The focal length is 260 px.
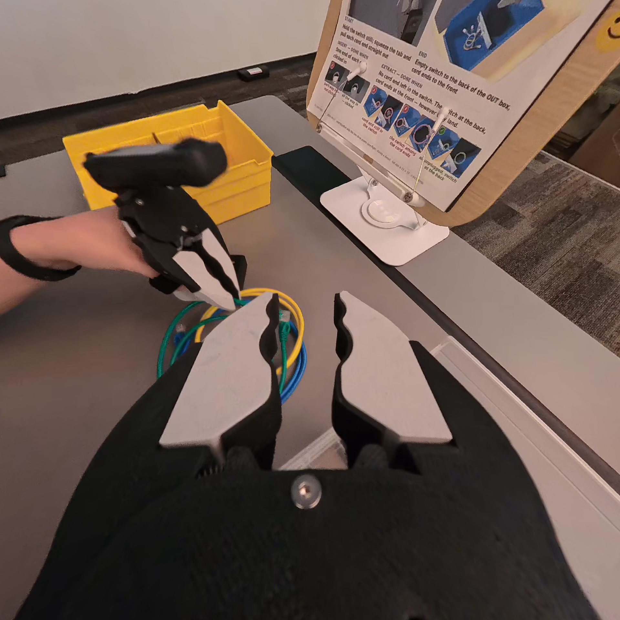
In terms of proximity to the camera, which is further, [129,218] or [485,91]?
[485,91]

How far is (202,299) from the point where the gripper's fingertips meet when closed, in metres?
0.18

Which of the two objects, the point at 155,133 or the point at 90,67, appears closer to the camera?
the point at 155,133

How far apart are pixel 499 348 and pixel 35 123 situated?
10.461 feet

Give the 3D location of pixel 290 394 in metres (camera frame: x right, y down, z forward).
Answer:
(-0.025, 0.108, 0.331)

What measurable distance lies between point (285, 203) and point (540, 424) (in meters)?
0.50

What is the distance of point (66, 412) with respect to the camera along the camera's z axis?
317 millimetres

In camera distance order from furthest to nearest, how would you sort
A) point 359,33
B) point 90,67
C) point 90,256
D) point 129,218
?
point 90,67, point 359,33, point 90,256, point 129,218

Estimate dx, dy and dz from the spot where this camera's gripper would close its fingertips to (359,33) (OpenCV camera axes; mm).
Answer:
(65, -345, 186)

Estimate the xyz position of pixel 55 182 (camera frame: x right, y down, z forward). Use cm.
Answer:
(-51.6, -25.8, 52.7)

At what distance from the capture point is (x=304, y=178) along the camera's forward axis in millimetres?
563

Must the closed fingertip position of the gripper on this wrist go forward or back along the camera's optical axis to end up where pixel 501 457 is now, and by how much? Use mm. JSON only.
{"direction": "back", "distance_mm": 86}

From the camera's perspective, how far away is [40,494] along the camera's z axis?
276mm

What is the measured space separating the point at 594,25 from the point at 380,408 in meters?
0.34

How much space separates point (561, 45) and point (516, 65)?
0.098 ft

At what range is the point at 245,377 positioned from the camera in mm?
80

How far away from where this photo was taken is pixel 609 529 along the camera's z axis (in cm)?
21.8

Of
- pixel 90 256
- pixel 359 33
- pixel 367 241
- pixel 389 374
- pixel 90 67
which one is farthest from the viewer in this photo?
pixel 90 67

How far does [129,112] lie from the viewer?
209.9 centimetres

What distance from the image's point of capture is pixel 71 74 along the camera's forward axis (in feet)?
6.26

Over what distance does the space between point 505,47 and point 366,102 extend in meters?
0.15

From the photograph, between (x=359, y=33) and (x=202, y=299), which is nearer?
(x=202, y=299)

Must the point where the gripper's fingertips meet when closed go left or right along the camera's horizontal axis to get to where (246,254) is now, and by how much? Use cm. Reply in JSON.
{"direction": "left", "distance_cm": 10.9}

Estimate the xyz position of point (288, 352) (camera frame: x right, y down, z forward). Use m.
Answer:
(-0.031, 0.059, 0.365)

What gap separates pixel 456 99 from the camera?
27.7 cm

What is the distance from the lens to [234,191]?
0.44 metres

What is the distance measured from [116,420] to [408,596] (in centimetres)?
38.2
